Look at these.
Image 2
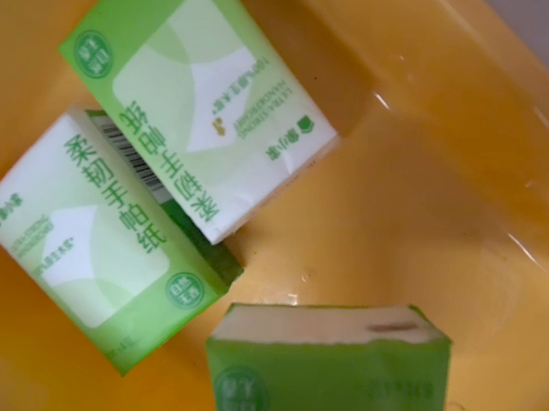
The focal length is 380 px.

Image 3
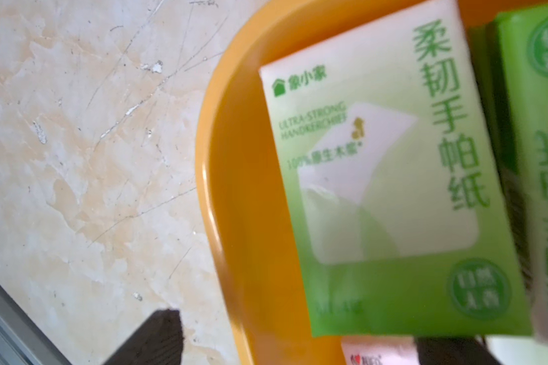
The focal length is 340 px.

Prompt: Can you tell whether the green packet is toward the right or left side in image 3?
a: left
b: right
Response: b

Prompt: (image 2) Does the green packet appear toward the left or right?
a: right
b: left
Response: b

